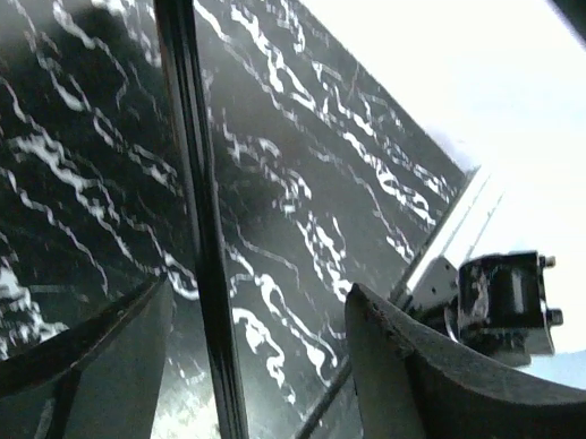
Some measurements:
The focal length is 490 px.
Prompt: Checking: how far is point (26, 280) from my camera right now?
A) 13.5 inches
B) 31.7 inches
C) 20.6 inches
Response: A

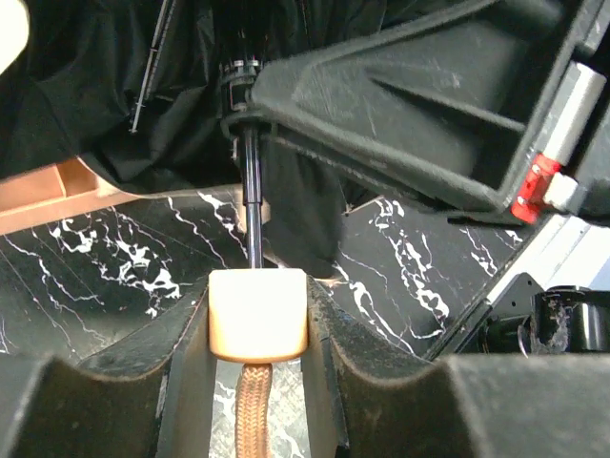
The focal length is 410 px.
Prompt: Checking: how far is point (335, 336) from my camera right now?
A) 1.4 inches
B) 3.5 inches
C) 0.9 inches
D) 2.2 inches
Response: B

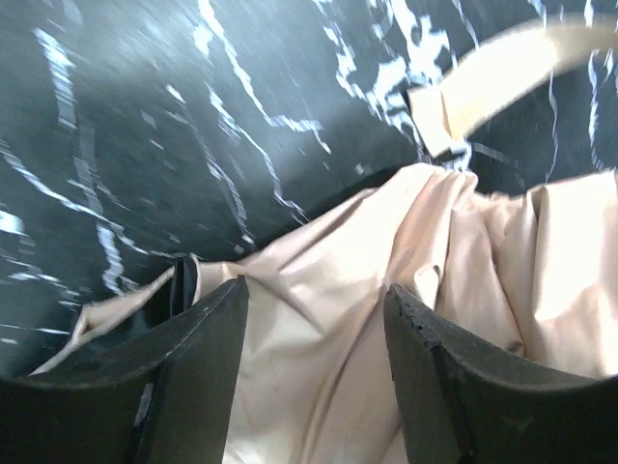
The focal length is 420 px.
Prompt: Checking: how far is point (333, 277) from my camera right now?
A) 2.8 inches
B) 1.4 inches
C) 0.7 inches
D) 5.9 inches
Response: D

